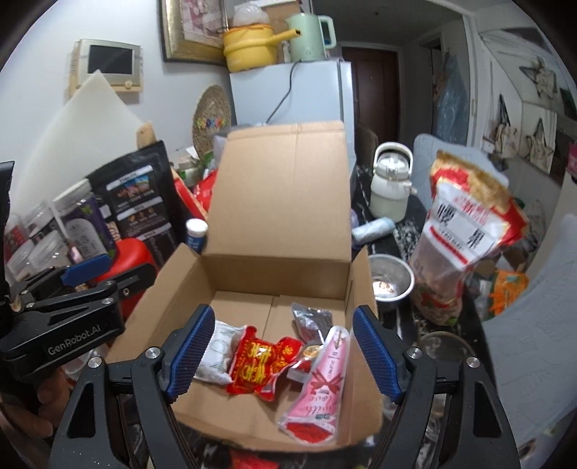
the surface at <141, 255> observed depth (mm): 265
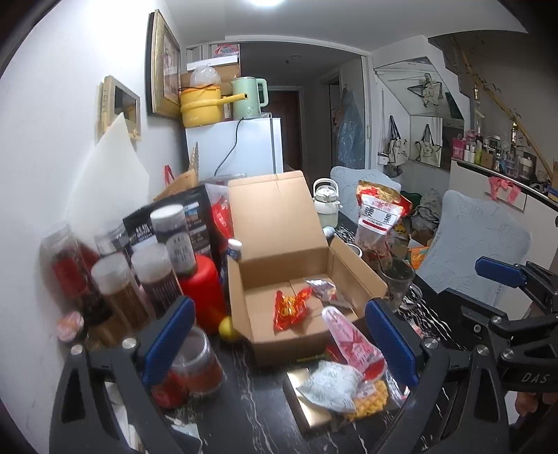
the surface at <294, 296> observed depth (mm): 508
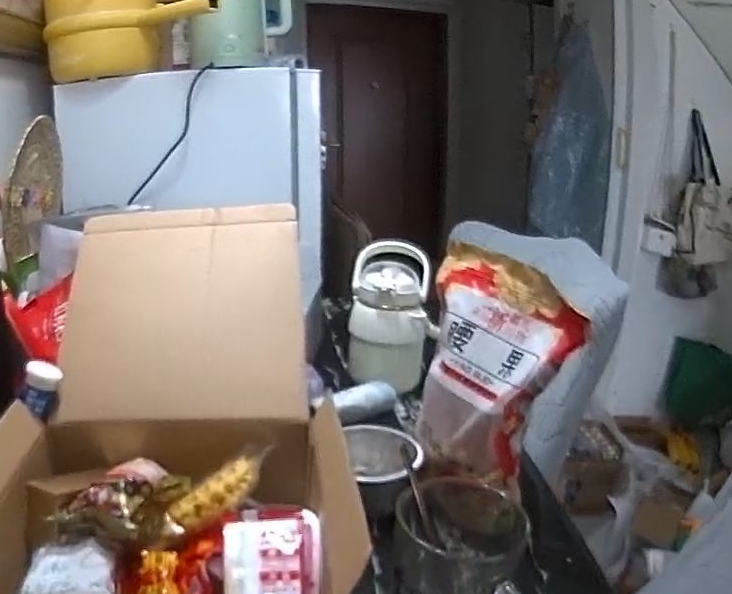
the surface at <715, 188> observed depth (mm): 1976
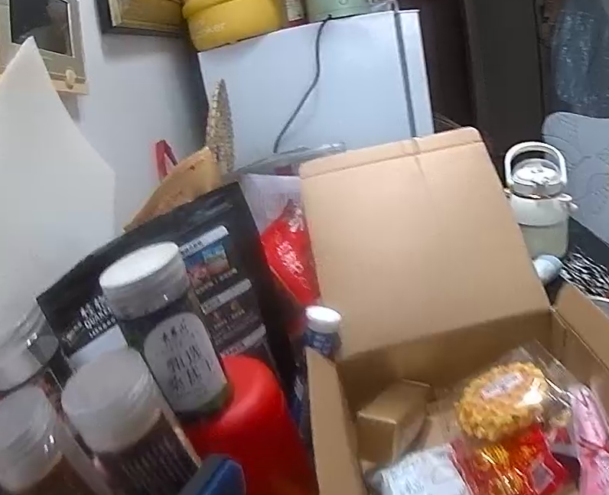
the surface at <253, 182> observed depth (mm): 666
